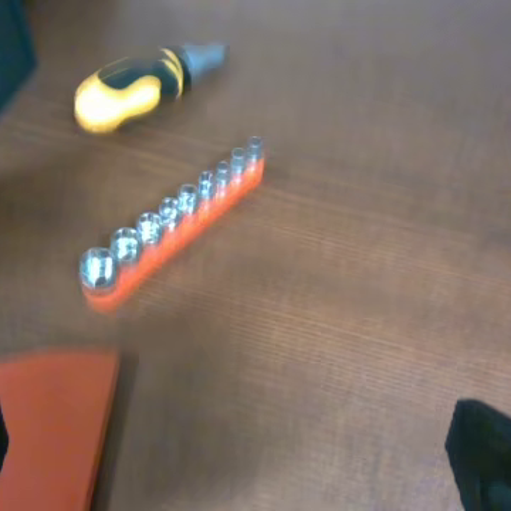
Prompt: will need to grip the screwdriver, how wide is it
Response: Best guess: 27 mm.

